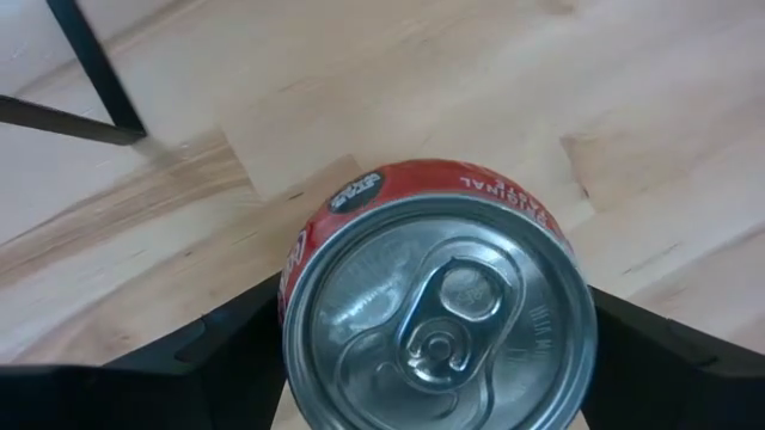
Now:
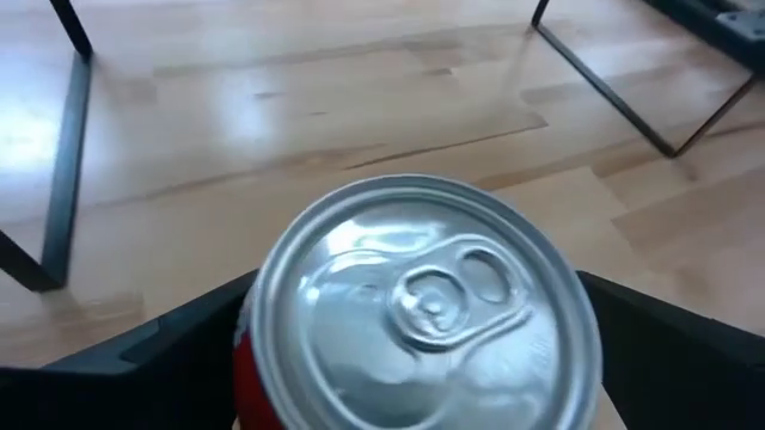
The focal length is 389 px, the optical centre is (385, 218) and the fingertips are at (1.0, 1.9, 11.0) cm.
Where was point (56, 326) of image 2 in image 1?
[163, 172]
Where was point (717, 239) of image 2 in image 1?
out of view
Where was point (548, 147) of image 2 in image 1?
out of view
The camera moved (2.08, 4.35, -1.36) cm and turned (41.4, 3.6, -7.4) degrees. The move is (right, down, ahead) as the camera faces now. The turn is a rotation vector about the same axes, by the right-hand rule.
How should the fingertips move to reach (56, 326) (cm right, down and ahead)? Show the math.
In image 1: (163, 172)
Lens distortion: small
With the camera's turn undone = (163, 172) rotated by (-41.4, -3.6, 7.4) degrees = (74, 449)
Shift in y = 449 − 326 = 123 px
Pixels from centre = 449 − 218 = 231 px
Depth = (focal length × move down − pixels from centre × move ahead) ÷ shift = (389 × 4.35 − 231 × (-1.36)) ÷ 123 = (1692.15 − (-314.16)) ÷ 123 = 2006.31 ÷ 123 = 16.3 cm
Right of the camera ≈ -14.0 cm
Down from the camera ≈ 4.6 cm
Offset = (right, down, depth) − fingertips = (-14.0, 4.6, 16.3) − (1.0, 1.9, 11.0) = (-15.0, 2.7, 5.3) cm
Between the fingers? no
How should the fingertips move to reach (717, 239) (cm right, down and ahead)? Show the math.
In image 1: out of view, so can't triangulate
Depth by eye ≈ 25.0 cm
Right of the camera ≈ 21.7 cm
Down from the camera ≈ 1.3 cm
Offset = (right, down, depth) − fingertips = (21.7, 1.3, 25.0) − (1.0, 1.9, 11.0) = (20.7, -0.6, 14.0) cm
Between the fingers? no
